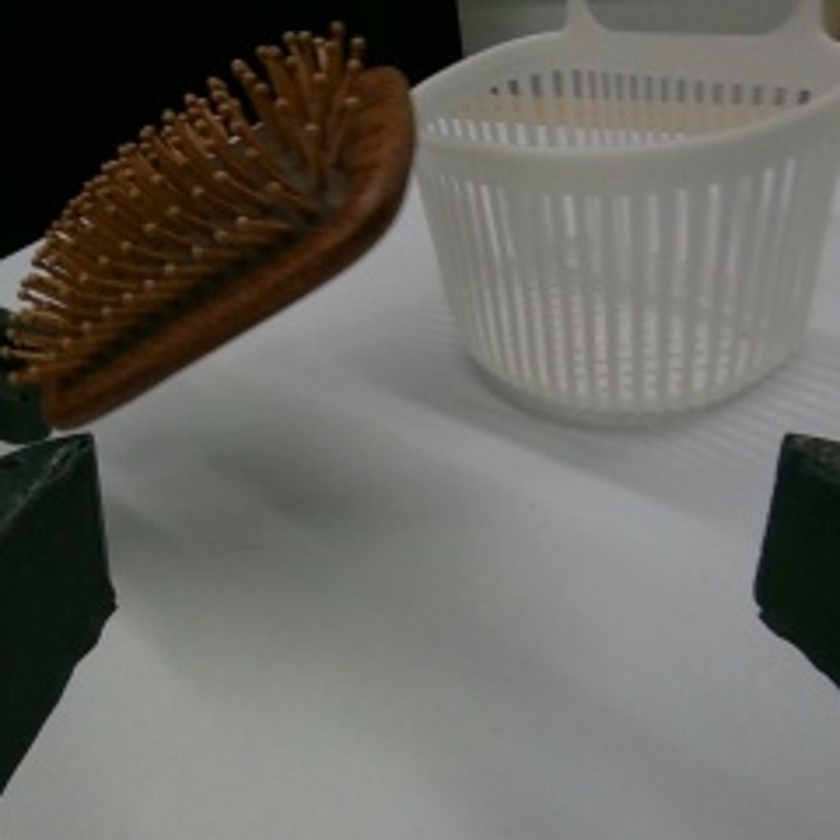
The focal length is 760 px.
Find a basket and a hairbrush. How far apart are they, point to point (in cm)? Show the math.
Basket: at (638, 225), depth ≈ 20.1 cm
Hairbrush: at (218, 225), depth ≈ 19.0 cm
Offset across the image ≈ 10.9 cm
Depth offset = 20.1 − 19.0 = 1.1 cm
Distance = √(offset across the image² + depth offset²) = √(10.9² + 1.1²) = 11.0 cm
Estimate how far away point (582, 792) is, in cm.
16.3
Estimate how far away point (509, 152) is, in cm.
20.6
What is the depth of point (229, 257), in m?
0.185
